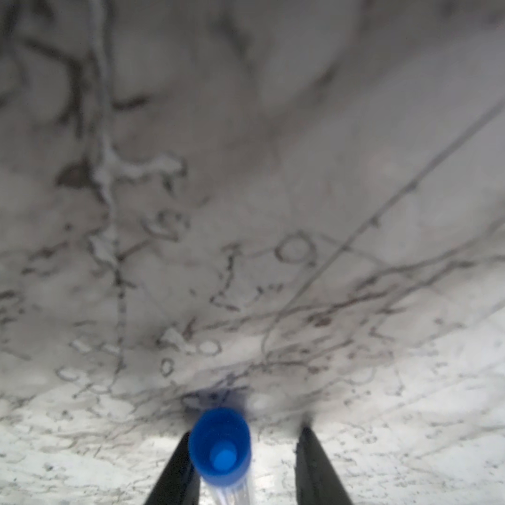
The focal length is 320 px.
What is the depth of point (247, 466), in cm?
8.0
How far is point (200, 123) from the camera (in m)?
0.03
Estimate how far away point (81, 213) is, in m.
0.04
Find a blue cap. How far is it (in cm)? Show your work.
Location: (219, 438)
Edge pixels: (188, 446), (250, 446)
Span in pixels = 250 − 188 = 62 px
Real span ≈ 1.5 cm
Distance from the camera = focal length × real span / span in pixels = 320 × 1.5 / 62 = 7.7 cm
